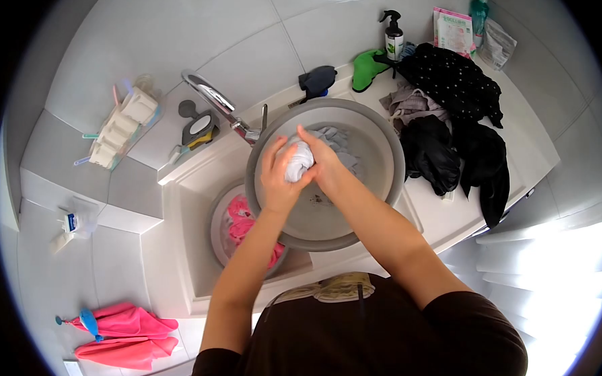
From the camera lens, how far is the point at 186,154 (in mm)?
756

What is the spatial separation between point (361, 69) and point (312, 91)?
0.611 feet

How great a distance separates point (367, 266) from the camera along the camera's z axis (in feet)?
1.456

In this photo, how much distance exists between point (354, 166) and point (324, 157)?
0.145 m

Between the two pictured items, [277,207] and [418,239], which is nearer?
[418,239]

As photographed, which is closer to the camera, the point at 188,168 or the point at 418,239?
the point at 418,239

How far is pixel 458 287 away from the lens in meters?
0.180

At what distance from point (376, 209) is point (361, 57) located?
527 mm

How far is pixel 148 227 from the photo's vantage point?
0.735 m

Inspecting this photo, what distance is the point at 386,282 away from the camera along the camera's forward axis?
240 mm

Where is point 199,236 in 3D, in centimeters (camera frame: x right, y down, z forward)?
(-39.1, 18.3, 71.2)

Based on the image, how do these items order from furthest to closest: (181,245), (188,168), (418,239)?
1. (188,168)
2. (181,245)
3. (418,239)

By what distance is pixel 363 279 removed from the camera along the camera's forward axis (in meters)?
0.252

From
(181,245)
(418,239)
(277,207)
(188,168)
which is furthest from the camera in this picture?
(188,168)

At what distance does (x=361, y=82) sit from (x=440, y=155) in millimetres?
353

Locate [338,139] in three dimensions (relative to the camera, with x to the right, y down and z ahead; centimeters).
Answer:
(9.7, -12.7, 53.0)

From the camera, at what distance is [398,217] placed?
0.304 meters

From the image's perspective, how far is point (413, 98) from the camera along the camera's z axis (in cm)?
46.5

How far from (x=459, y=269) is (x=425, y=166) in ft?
4.605

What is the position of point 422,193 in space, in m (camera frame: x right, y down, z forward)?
(0.299, 0.014, 0.450)

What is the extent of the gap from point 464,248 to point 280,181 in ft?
4.716

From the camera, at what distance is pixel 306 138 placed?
1.296 ft
